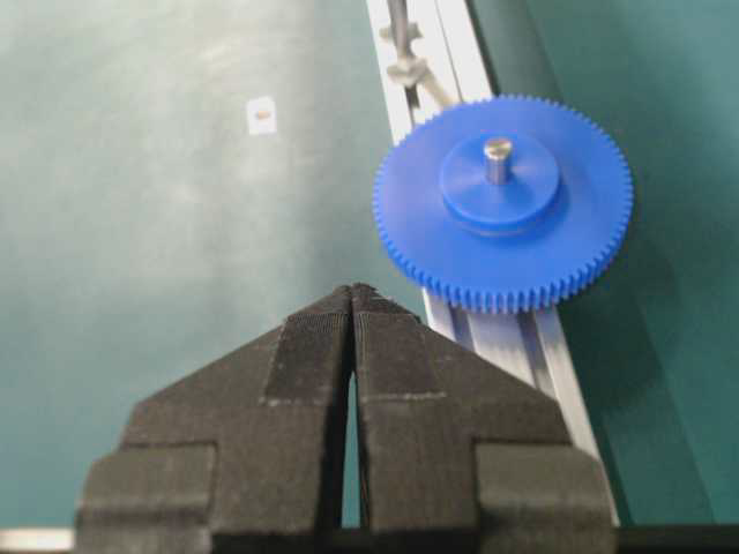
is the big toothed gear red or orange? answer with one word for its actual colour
blue
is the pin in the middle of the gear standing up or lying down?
it's standing upright, poking up through the gear's center.
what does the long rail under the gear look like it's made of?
it looks like it's made of silvery metal, probably aluminum.
What's the range from the camera to the pin at pixel column 497, row 150, in millimeters?
325 mm
